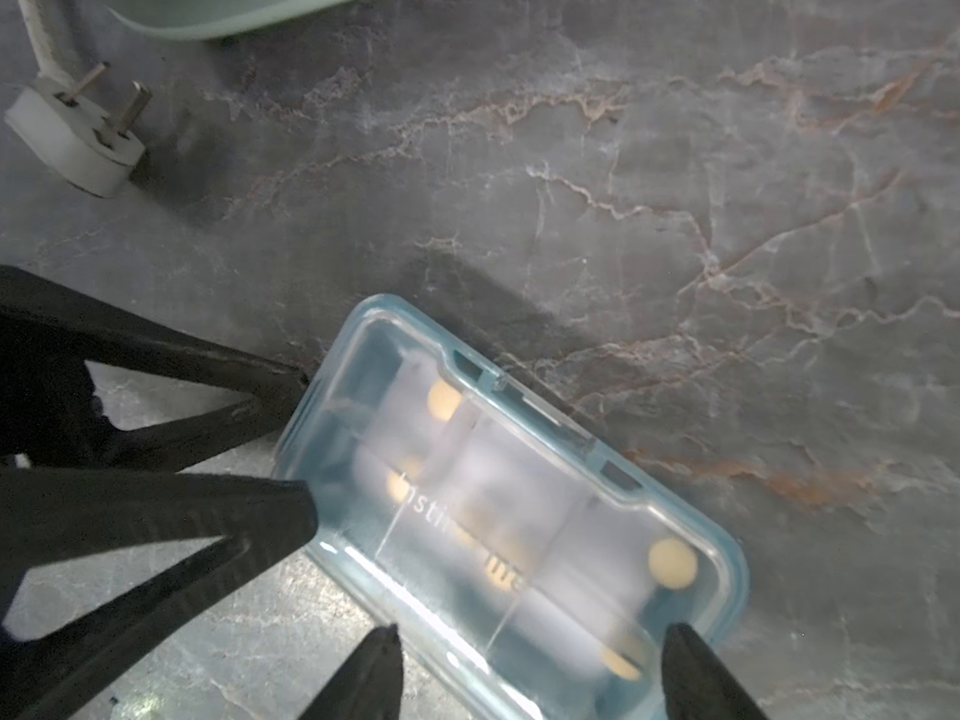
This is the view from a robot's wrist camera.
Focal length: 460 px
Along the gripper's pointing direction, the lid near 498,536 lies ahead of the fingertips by 2.8 centimetres.
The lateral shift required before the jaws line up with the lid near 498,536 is 0.9 centimetres to the left.
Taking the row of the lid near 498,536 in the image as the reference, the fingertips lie below it.
